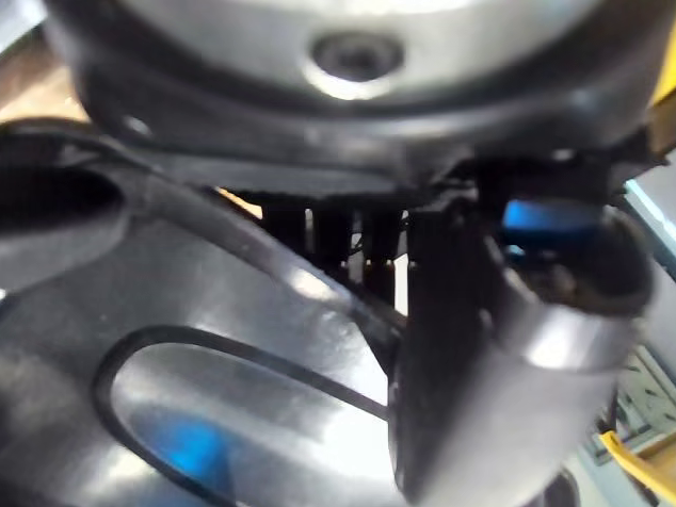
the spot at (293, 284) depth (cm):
9.1
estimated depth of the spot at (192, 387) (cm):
12.2
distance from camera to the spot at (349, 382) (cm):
11.6
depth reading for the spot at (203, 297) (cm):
10.7
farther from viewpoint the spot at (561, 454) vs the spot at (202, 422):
spot at (202, 422)
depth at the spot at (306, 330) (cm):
11.0
